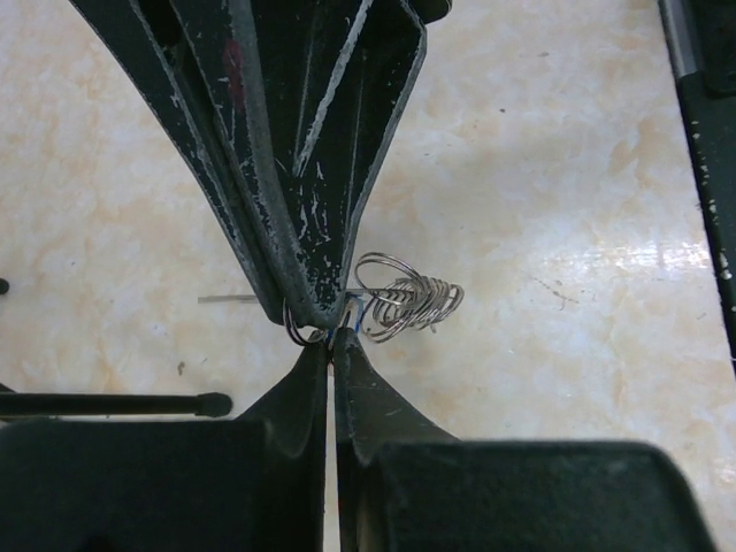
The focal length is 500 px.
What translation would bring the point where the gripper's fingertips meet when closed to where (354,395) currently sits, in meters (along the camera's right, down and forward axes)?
(0.008, 0.003, -0.054)

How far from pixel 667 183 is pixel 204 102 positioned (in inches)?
13.94

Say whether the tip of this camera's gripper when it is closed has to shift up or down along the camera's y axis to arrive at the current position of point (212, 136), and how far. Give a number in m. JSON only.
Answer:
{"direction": "up", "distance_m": 0.048}

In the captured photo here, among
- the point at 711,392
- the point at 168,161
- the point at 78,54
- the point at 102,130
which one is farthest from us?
the point at 78,54

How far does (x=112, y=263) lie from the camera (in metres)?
0.435

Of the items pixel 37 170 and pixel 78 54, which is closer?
pixel 37 170

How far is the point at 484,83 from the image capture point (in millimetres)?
409

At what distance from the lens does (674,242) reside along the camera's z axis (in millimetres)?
344

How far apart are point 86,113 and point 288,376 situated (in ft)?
1.700

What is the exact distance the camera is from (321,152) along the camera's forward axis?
114mm

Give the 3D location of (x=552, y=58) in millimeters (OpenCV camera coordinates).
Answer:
(146, -173, 402)

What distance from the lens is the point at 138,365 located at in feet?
1.313

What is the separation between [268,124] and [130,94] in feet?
1.575

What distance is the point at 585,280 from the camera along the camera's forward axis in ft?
1.143

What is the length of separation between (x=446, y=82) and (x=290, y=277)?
14.07 inches

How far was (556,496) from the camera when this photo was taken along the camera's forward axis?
3.2 centimetres

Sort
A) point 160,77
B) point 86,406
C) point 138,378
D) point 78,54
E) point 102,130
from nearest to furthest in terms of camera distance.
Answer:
1. point 160,77
2. point 86,406
3. point 138,378
4. point 102,130
5. point 78,54

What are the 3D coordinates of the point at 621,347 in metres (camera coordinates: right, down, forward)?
(0.164, 0.047, 0.332)

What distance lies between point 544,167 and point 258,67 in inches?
12.95

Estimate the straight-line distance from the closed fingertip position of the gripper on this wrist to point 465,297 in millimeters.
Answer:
227

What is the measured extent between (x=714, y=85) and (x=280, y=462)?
0.431m

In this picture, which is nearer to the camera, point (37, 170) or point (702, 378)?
point (702, 378)

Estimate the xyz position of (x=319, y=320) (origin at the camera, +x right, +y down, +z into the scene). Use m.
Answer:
(-0.012, 0.010, 0.115)

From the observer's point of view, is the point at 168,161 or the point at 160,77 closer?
the point at 160,77

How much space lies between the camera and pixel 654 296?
337 mm

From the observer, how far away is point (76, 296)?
1.425 ft

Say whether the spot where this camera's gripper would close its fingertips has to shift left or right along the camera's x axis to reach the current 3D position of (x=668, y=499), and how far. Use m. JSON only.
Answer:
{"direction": "right", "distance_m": 0.029}
